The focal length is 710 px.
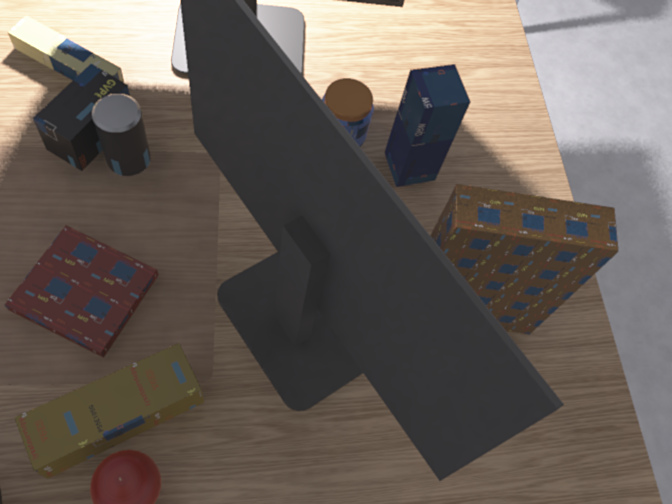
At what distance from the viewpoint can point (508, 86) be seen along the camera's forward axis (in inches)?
49.47

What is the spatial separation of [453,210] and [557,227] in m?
0.12

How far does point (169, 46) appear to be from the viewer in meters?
1.21

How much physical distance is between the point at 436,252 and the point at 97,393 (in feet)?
1.70

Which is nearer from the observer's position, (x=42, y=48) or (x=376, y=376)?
(x=376, y=376)

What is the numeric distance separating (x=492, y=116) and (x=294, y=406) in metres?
0.61

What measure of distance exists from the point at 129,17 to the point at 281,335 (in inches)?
24.94

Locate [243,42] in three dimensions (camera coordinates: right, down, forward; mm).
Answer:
(-88, -200, 679)

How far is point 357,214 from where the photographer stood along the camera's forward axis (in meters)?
0.65

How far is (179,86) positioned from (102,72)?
139 mm

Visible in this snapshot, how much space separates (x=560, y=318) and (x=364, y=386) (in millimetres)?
324

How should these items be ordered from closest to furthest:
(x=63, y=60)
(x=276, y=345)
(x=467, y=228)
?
1. (x=467, y=228)
2. (x=276, y=345)
3. (x=63, y=60)

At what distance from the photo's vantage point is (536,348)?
40.94 inches

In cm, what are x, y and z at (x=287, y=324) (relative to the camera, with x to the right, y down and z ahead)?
(-6.6, 9.9, 96.4)

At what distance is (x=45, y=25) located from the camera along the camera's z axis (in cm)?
119.6

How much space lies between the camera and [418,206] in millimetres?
1124

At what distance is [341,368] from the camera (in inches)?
38.68

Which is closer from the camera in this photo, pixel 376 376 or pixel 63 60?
pixel 376 376

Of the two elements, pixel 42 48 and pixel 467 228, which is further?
pixel 42 48

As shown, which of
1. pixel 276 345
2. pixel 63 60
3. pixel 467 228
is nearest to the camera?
pixel 467 228

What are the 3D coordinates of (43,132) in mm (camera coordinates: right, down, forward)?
(-426, -174, 1041)

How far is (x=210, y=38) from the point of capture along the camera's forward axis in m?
0.75

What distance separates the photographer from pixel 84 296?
3.197 ft
